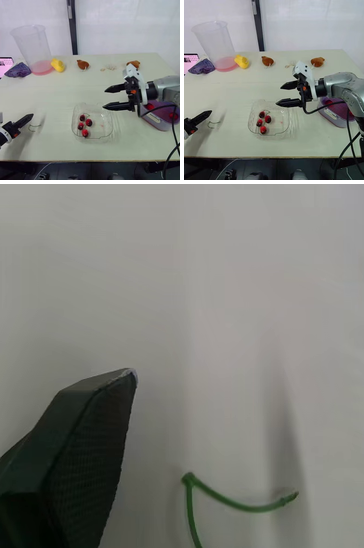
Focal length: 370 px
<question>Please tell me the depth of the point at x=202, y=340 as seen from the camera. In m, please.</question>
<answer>roughly 0.140 m</answer>
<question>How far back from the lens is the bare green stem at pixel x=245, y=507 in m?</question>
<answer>roughly 0.120 m</answer>
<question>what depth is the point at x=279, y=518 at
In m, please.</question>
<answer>roughly 0.128 m</answer>
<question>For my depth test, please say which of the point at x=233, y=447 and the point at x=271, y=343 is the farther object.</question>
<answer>the point at x=271, y=343</answer>
